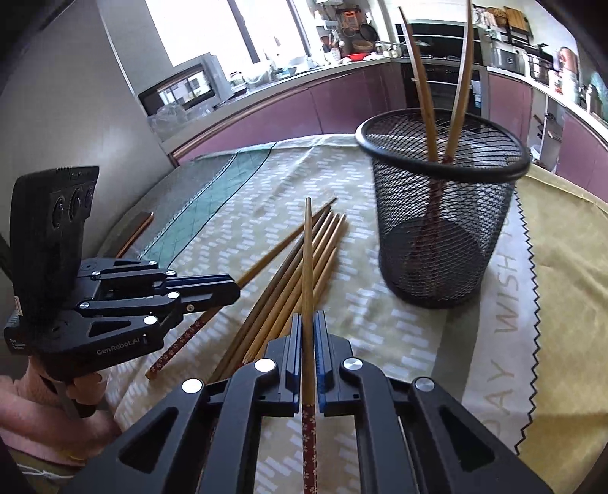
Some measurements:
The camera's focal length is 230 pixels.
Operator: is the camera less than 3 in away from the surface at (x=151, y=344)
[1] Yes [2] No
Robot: [2]
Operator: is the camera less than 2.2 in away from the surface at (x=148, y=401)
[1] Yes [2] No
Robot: [2]
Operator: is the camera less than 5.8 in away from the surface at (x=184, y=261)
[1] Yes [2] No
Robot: [2]
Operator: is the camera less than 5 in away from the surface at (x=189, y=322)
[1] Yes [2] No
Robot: [2]
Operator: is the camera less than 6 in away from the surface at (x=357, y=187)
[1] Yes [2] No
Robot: [2]
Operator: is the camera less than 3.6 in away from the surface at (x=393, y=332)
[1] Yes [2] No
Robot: [2]
